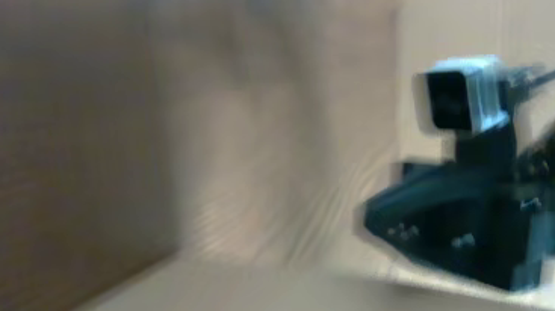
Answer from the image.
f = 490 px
Determine the distance from pixel (186,26) to pixel (313,246).
Options: 0.305 meters | 0.167 meters | 0.557 meters
0.305 meters
Determine the distance from pixel (484,242) to pixel (37,261).
Options: 0.433 meters | 0.222 meters
0.222 meters
Determine the distance from pixel (463,230) to pixel (185,20).
Options: 0.076 meters | 0.045 meters | 0.128 meters | 0.217 meters
0.217 meters
Pixel (446,180) and pixel (186,26): which one is nearer to the camera?
Options: pixel (186,26) | pixel (446,180)
pixel (446,180)
